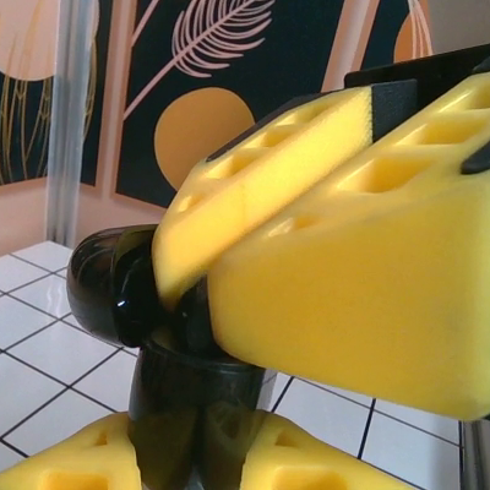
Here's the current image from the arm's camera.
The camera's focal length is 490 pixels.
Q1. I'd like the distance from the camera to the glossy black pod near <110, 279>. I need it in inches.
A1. about 2.9 in

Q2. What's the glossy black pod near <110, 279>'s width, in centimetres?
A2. about 1.5 cm

